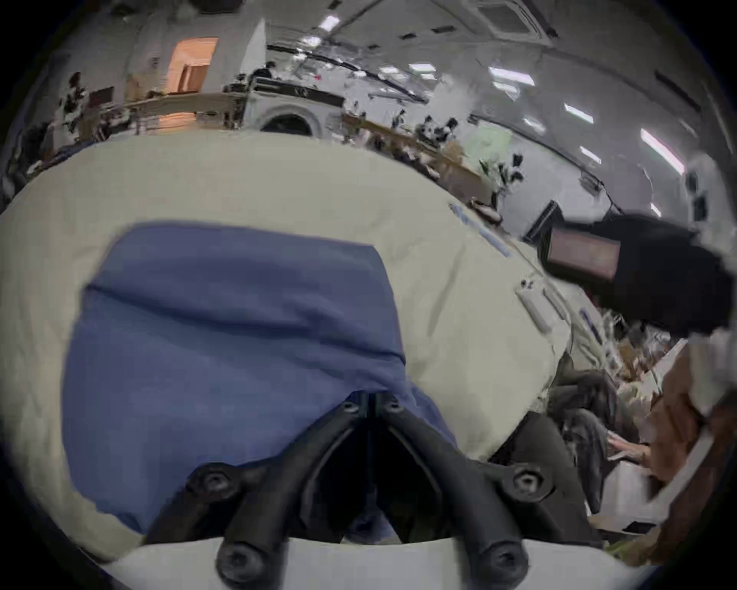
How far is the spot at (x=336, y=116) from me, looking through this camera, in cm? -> about 106.0 centimetres
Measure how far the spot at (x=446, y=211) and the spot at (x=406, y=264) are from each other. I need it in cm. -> about 42.9 centimetres
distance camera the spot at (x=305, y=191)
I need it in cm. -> about 32.1 centimetres
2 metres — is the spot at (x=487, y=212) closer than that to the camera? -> no
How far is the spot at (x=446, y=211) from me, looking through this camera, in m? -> about 0.599 metres
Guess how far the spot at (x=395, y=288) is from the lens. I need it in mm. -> about 232 millimetres
